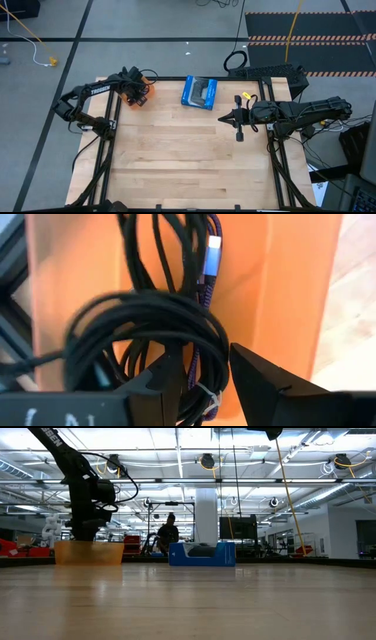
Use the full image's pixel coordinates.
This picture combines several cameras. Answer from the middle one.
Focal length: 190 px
Is the tool tip left of the loose coil seen at 141,314? Yes or no?

no

I'm aiming for the bin seen at 294,284: left or right from here?

right

Along the tool's up/down axis, how far is the bin seen at 294,284 from the gripper's pointing line? Measure in metres.

up: 0.034 metres

How far forward until the jaws are level with the bin seen at 294,284? Measure in metres.

0.038 metres

Looking at the wrist camera feed, what's the up/down separation between the loose coil seen at 141,314 and the gripper's pointing line? Measure in metres.

up: 0.026 metres

